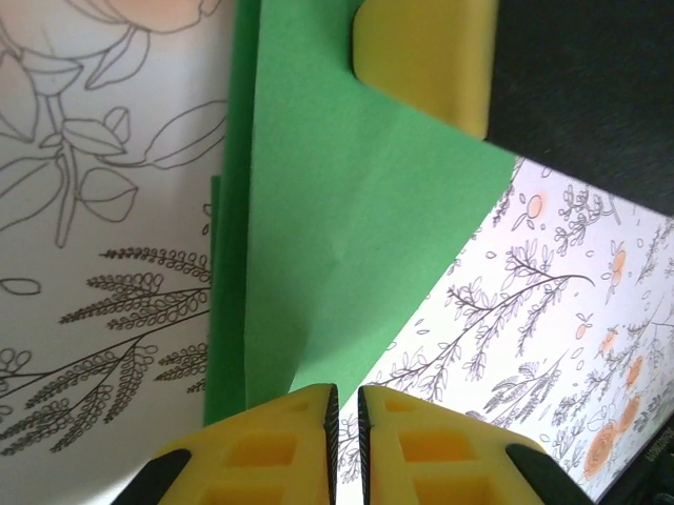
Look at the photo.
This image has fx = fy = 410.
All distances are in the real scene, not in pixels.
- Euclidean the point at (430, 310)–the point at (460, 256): 0.02 m.
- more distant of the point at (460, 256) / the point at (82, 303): The point at (460, 256).
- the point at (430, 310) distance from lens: 0.13 m.
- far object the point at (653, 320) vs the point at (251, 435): The point at (653, 320).
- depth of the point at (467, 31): 0.06 m.
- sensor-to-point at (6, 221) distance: 0.07 m.
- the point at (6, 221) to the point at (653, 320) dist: 0.33 m.
